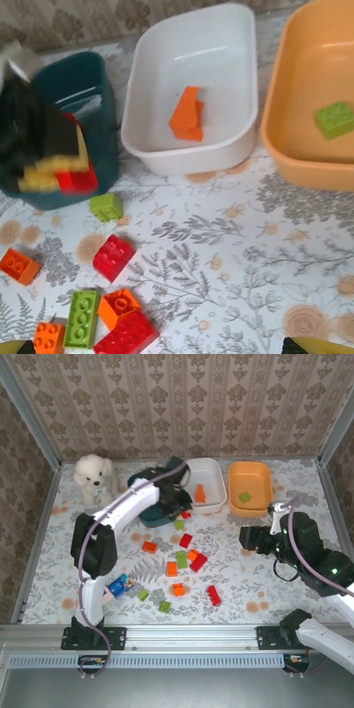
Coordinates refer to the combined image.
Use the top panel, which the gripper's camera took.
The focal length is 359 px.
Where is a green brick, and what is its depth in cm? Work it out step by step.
Pixel: (105, 207)
Endpoints: (90, 207), (123, 207)
Size in pixels = 123 - 90 = 33 px
Actual size ≈ 4.1 cm
Distance from the camera = focal length · actual size / size in pixels = 359 · 4.1 / 33 = 44.6 cm
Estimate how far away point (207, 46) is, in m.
0.525
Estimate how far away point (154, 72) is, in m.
0.530
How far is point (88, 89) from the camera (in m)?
0.585
